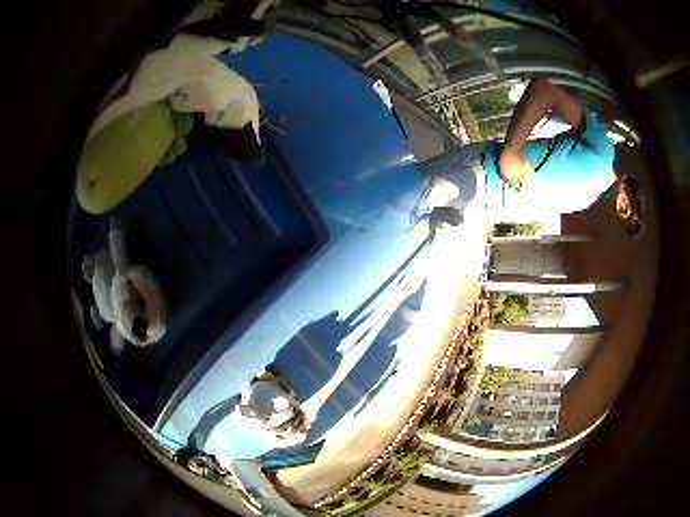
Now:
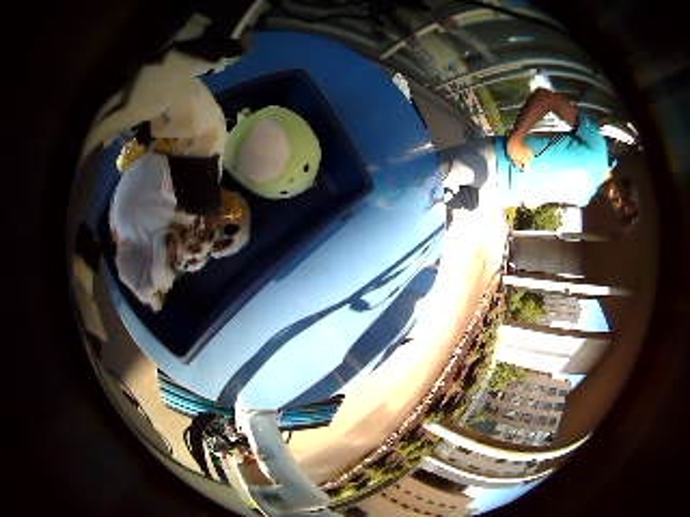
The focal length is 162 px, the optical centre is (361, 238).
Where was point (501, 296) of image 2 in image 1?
[484, 302]
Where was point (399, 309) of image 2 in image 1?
[380, 354]
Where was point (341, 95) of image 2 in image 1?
[300, 99]
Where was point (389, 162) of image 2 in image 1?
[362, 185]
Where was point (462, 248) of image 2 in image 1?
[444, 260]
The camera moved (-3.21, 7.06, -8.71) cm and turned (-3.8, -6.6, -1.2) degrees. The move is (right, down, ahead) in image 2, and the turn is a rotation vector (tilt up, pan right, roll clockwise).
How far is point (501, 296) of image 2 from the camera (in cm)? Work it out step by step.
Match in image 1: (484, 302)
Lens distortion: too large to triangulate
Depth by eye ≈ 531.5 cm
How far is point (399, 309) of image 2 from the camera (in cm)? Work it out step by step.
Match in image 1: (380, 354)
Lens distortion: too large to triangulate
Depth by eye ≈ 48.6 cm
